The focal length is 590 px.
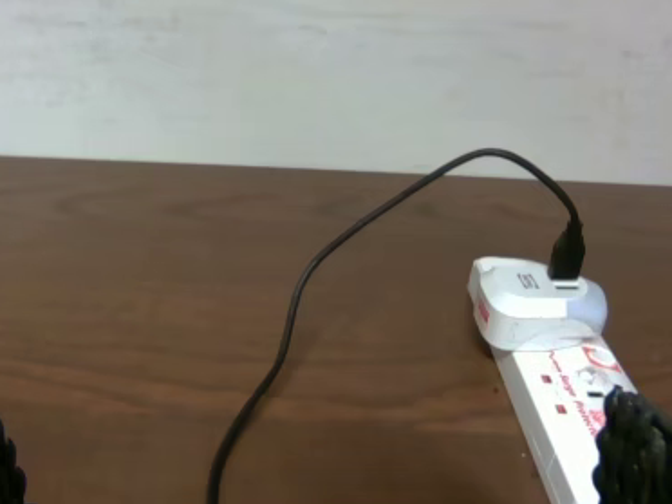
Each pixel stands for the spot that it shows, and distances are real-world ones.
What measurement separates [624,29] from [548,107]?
0.09m

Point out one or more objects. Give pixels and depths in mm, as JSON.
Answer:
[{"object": "socket", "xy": [555, 414], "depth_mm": 298}]

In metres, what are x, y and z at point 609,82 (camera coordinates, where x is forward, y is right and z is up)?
(0.589, 0.264, 0.165)

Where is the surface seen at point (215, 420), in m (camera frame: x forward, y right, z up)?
(0.311, -0.065, -0.090)

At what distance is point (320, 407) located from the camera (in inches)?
12.75

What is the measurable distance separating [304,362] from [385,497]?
0.10 m

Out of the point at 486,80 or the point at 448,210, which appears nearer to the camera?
the point at 448,210

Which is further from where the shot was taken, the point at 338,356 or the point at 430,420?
the point at 338,356

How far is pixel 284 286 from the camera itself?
0.42 metres

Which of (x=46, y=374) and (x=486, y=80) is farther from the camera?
(x=486, y=80)

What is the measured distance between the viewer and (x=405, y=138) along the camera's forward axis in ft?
2.01

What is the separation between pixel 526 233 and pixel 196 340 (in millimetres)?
299

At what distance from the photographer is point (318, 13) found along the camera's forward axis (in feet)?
1.80

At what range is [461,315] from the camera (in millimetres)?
406

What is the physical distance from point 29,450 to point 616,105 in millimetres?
590

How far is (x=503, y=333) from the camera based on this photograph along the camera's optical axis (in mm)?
349

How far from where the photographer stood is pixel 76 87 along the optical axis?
1.872ft

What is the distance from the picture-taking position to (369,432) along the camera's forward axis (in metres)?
0.31
